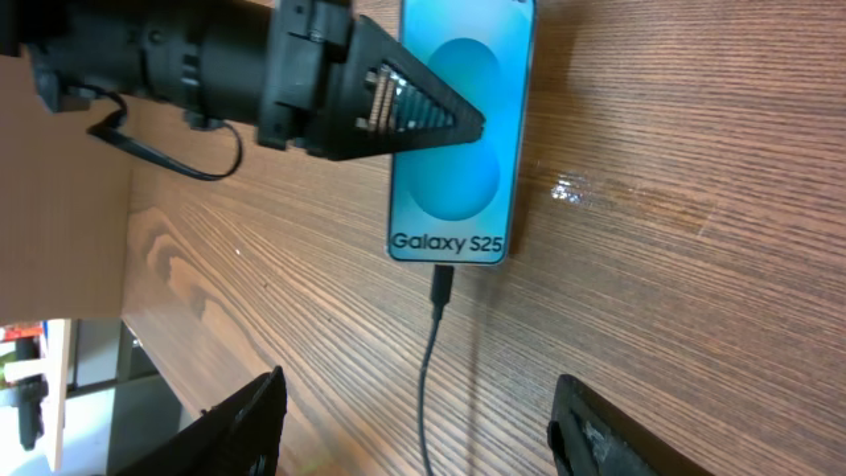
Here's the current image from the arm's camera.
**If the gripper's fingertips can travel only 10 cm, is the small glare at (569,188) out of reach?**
yep

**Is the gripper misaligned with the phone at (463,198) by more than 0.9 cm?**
yep

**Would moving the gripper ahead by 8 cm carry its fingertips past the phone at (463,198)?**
nope

